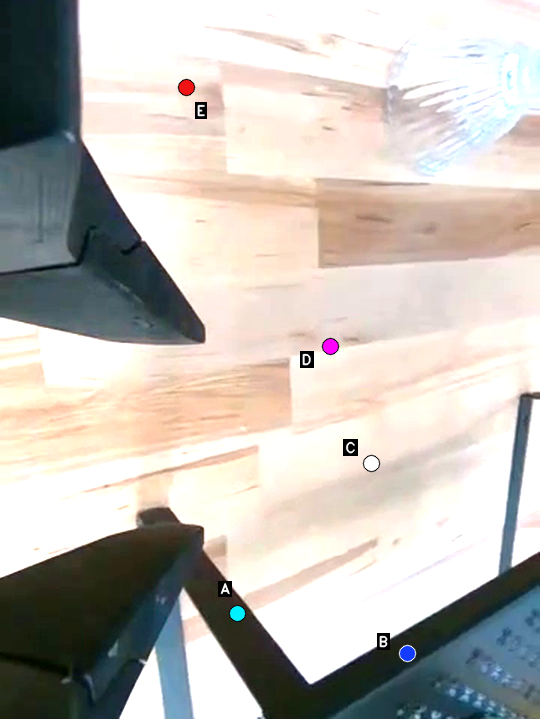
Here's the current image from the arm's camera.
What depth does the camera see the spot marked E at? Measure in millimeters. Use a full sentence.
The photo places the spot marked E at a depth of 207 mm.

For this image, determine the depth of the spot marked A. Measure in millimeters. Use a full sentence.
From the viewpoint of this photo, the spot marked A is 155 mm away.

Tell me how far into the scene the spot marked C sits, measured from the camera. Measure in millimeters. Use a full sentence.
The range from the camera to the spot marked C is 305 mm.

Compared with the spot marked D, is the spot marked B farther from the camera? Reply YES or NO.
NO.

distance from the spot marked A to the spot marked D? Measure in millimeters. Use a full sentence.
From the spot marked A to the spot marked D it is 155 mm.

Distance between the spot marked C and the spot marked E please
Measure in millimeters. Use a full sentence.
The distance separating the spot marked C and the spot marked E is roughly 228 mm.

